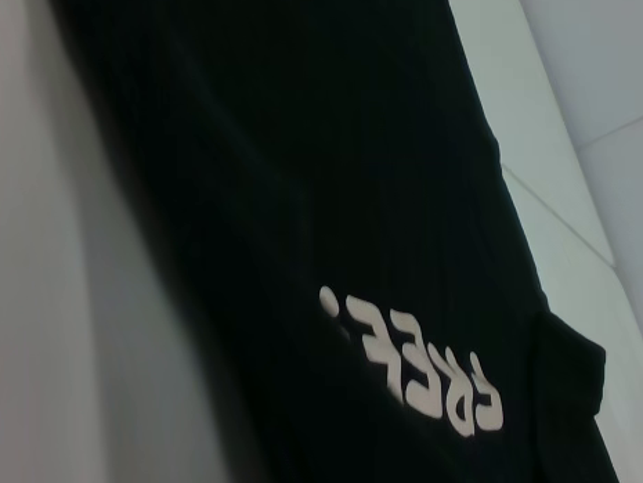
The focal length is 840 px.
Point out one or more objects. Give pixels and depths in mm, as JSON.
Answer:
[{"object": "table", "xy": [10, 330], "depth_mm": 223}]

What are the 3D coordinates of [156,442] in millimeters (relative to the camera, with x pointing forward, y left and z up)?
(250, 48, -59)

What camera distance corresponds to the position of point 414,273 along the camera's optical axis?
46.4cm

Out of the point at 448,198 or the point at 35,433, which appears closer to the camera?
the point at 35,433

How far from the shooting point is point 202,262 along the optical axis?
29.8cm

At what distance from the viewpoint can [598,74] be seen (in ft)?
3.752

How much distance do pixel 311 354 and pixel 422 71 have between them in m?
0.367

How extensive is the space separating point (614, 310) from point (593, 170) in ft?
0.839

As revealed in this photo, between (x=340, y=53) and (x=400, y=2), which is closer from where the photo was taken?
(x=340, y=53)

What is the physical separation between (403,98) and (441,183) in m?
0.063

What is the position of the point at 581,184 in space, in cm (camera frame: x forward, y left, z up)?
(106.8, -33.2, 7.3)

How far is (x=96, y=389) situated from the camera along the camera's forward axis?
239mm

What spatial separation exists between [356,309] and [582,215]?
67.7 cm

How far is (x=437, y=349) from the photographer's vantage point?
44.8 centimetres

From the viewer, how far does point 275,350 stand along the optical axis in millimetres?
308

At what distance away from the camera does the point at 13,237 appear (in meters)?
0.237

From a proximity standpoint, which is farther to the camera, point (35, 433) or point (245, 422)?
point (245, 422)

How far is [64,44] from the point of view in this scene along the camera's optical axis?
290 mm
